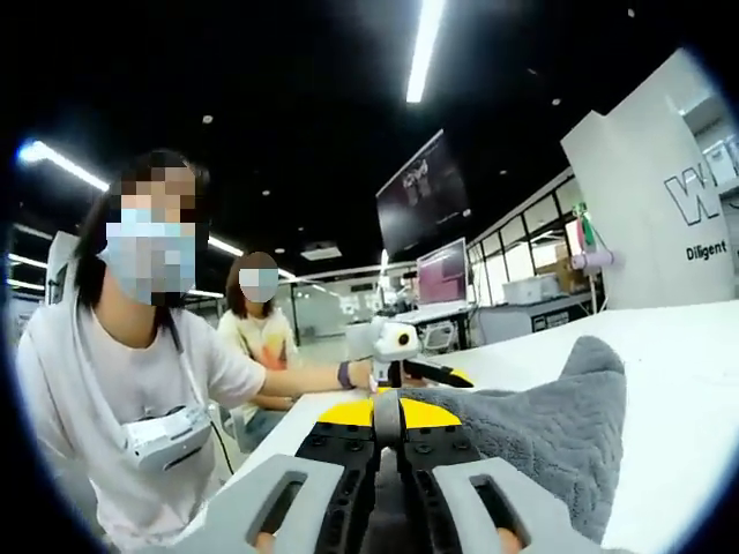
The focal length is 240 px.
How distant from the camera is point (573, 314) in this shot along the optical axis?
194.0 cm

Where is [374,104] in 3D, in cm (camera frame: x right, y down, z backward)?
(-9.4, -170.8, -178.4)

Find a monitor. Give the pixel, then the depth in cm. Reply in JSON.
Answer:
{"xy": [441, 274], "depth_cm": 96.0}

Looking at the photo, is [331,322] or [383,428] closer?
[383,428]

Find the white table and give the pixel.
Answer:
(681, 381)

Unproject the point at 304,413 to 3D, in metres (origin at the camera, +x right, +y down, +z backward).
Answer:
(-0.142, 0.220, -0.375)

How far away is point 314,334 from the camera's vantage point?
516.2 centimetres

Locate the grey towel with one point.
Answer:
(544, 429)

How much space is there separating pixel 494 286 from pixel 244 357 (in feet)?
19.169

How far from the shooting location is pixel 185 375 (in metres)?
0.274

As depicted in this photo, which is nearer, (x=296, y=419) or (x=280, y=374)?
(x=296, y=419)

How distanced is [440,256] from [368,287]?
4423mm

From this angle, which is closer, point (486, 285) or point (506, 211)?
point (506, 211)

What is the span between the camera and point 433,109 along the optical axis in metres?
1.892

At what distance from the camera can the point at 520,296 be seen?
2108 millimetres

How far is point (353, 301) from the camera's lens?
530.2 centimetres

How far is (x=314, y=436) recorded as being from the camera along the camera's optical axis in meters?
0.070

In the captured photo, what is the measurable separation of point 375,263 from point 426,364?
5062 mm

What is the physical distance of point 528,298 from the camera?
2038 mm

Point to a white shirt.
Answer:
(110, 381)

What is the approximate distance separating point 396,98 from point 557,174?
291.8 cm
